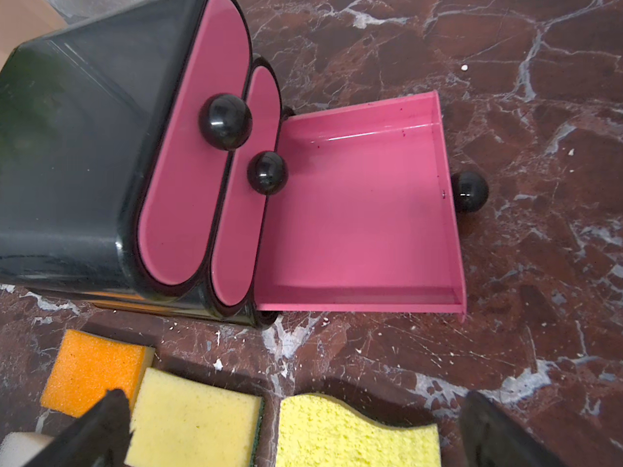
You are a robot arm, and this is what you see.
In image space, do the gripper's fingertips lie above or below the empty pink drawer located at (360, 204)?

below

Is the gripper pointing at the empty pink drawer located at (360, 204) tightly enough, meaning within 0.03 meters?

no

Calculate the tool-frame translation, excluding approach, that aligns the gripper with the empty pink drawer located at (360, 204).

0.061 meters right / 0.037 meters down

